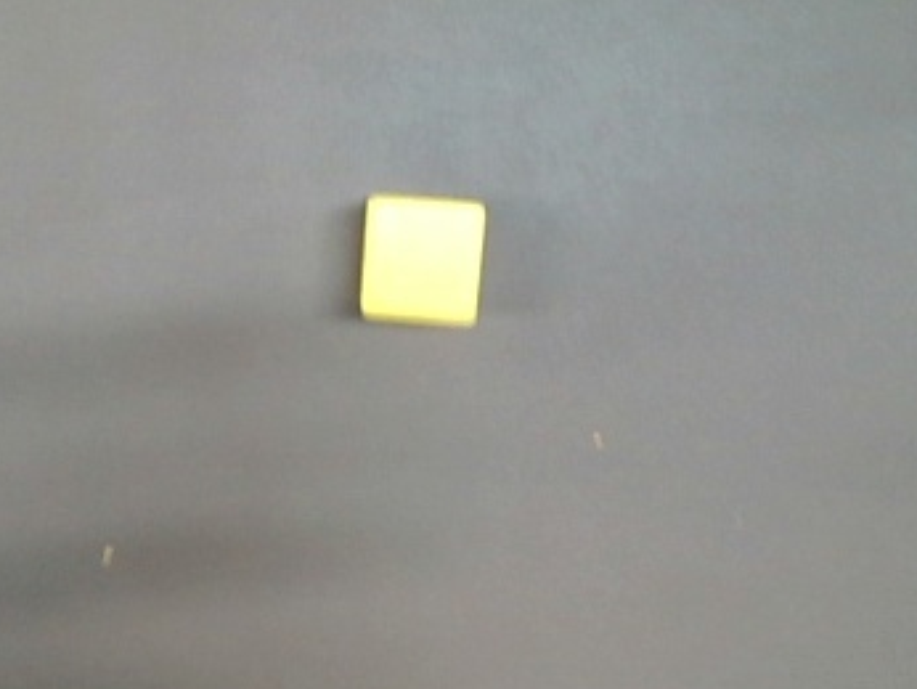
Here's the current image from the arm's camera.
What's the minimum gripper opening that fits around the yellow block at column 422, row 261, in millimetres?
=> 54 millimetres
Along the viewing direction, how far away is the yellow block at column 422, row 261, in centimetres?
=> 44.2 centimetres
